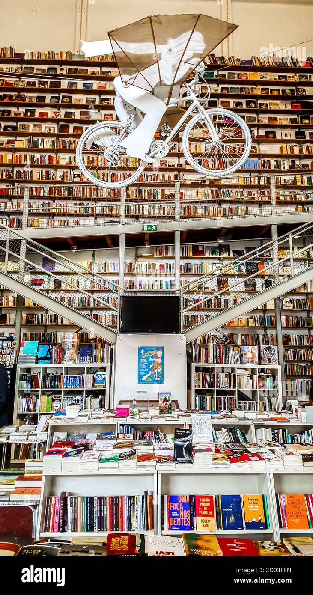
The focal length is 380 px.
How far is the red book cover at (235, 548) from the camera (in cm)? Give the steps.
Opposite edges: (219, 547), (256, 547)
True size ≈ 16.3 cm
Size in the image = 256 − 219 = 37 px
Depth = focal length × true size ÷ size in the image = 380 × 16.3 ÷ 37 = 167.4 cm
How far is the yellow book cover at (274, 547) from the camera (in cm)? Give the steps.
Opposite edges: (254, 542), (290, 554)
True size ≈ 17.8 cm
Size in the image = √((290 − 254)² + (554 − 542)²) = 38 px
Depth = focal length × true size ÷ size in the image = 380 × 17.8 ÷ 38 = 178.0 cm
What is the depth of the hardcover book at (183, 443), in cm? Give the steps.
Opposite edges: (183, 428), (183, 462)
True size ≈ 20.7 cm
Size in the image = 462 − 428 = 34 px
Depth = focal length × true size ÷ size in the image = 380 × 20.7 ÷ 34 = 231.4 cm
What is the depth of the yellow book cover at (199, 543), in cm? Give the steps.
Opposite edges: (183, 544), (219, 545)
True size ≈ 16.6 cm
Size in the image = √((219 − 183)² + (545 − 544)²) = 36 px
Depth = focal length × true size ÷ size in the image = 380 × 16.6 ÷ 36 = 175.2 cm
